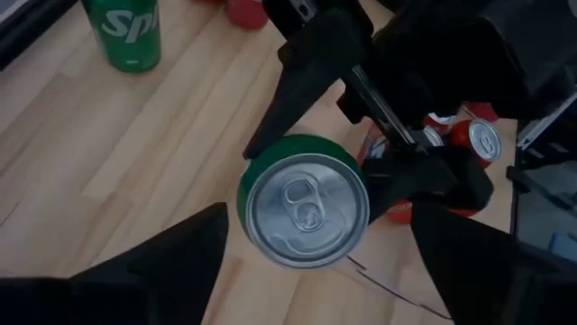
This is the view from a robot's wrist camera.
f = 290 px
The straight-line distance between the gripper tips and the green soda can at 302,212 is 2 cm.
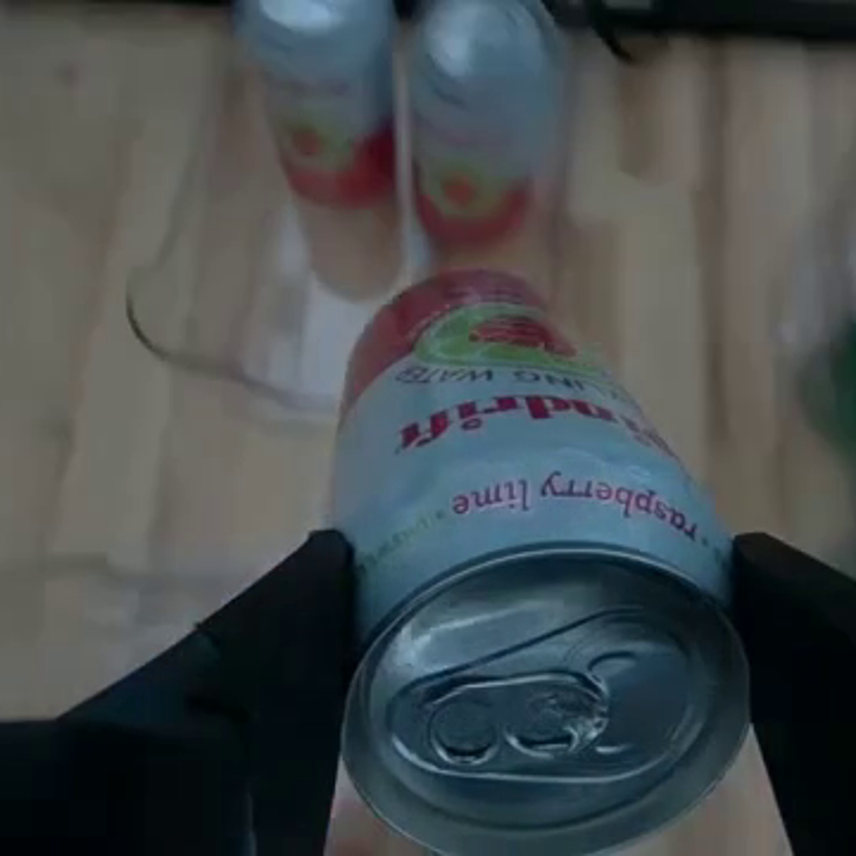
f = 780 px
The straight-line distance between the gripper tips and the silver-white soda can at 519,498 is 2 cm.
